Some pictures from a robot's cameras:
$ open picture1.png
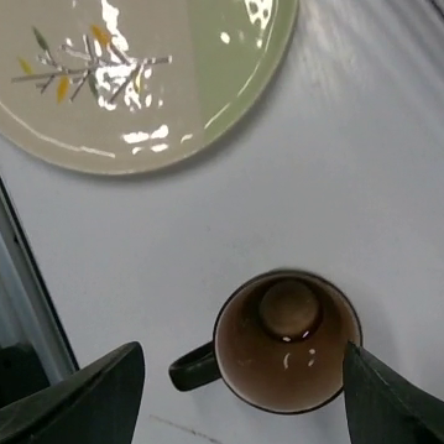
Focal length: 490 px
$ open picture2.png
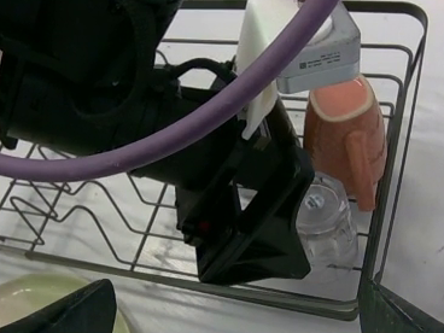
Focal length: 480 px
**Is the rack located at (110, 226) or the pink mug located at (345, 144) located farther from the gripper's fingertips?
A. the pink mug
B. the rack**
B

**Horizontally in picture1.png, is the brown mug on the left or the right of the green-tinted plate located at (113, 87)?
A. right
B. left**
A

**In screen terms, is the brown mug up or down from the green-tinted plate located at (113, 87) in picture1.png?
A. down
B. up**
A

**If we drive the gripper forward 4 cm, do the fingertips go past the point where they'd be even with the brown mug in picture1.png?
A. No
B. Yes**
A

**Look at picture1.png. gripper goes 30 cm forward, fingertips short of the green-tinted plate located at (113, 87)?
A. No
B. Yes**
A

